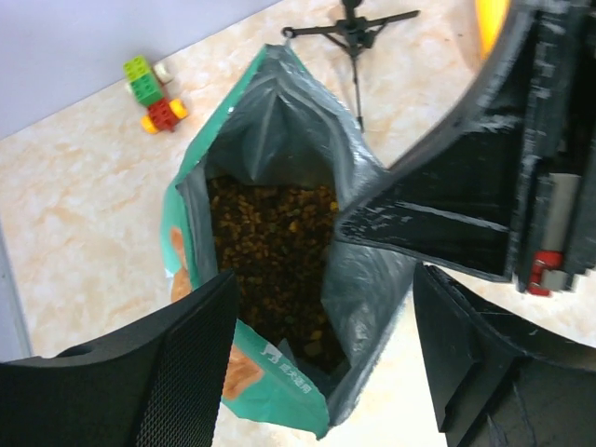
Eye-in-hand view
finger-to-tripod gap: 16.7 inches
